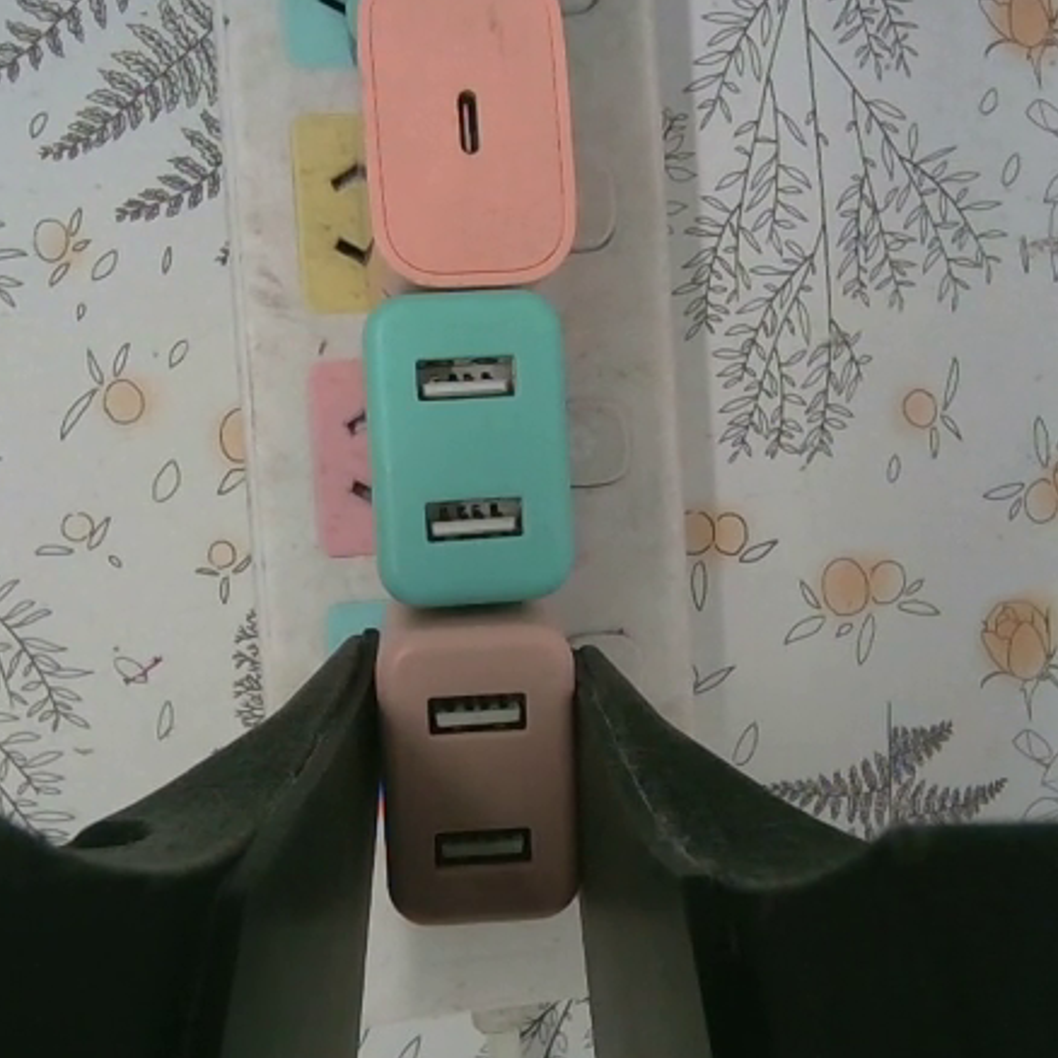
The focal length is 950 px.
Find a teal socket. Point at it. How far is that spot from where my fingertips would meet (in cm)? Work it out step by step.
Where the fingertips would meet: pixel (476, 664), depth ≈ 14.9 cm
Teal socket: pixel (464, 365), depth ≈ 12.3 cm
Forward = object depth − fingertip depth = 12.3 − 14.9 = -2.6 cm
Right of the fingertips ≈ -0.1 cm
Down from the fingertips ≈ -4.2 cm
Total distance = √(forward² + right² + down²) = √((-2.6)² + (-0.1)² + (-4.2)²) = 4.9 cm
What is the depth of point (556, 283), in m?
0.169
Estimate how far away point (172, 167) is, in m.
0.188
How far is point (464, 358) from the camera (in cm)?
12.3
